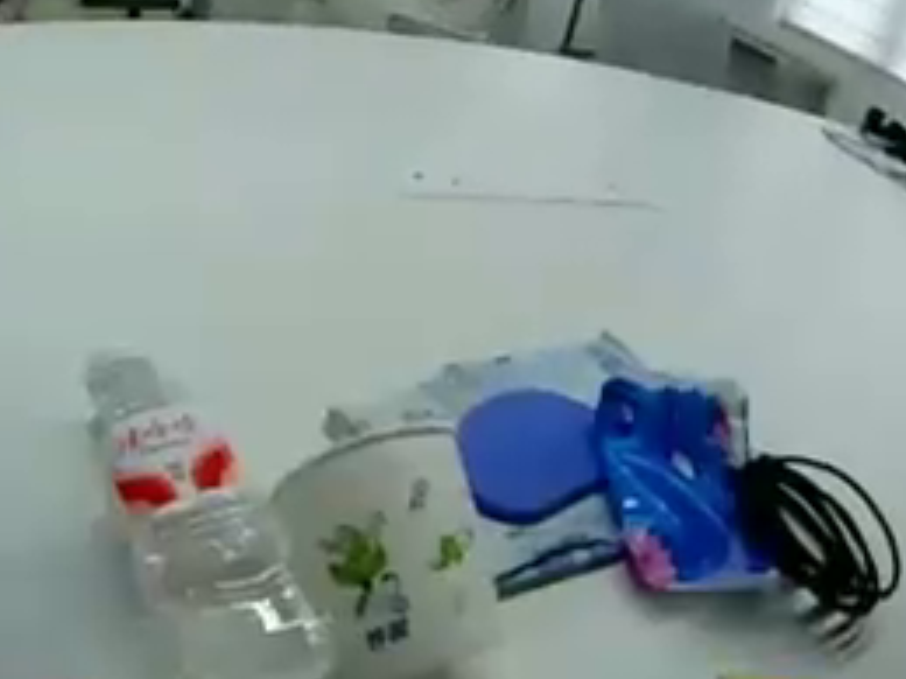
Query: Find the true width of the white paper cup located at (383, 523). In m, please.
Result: approx. 0.062 m
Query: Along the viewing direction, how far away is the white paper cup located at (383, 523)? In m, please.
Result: approx. 0.242 m
